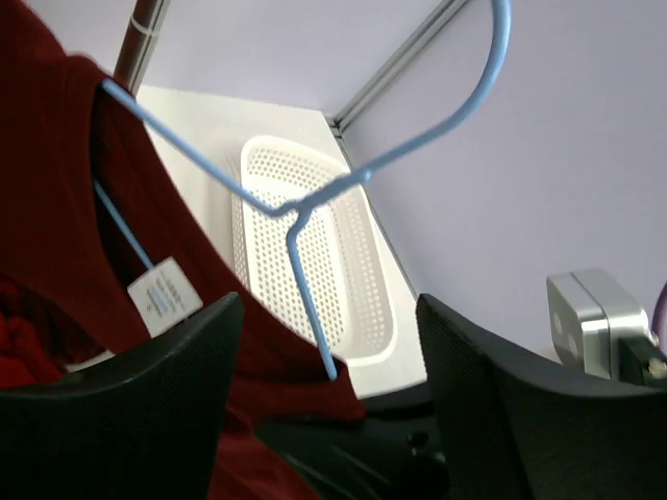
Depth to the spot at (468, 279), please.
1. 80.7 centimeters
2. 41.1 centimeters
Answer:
1. 80.7 centimeters
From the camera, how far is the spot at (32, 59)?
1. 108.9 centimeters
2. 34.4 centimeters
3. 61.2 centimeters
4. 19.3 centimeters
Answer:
4. 19.3 centimeters
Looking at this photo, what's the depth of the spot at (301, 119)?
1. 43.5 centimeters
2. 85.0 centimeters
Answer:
2. 85.0 centimeters
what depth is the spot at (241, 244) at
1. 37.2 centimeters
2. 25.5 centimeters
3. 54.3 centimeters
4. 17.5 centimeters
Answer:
3. 54.3 centimeters
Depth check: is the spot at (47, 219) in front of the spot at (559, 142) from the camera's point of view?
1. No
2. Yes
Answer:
2. Yes
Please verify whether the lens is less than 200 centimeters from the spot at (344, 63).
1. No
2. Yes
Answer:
2. Yes
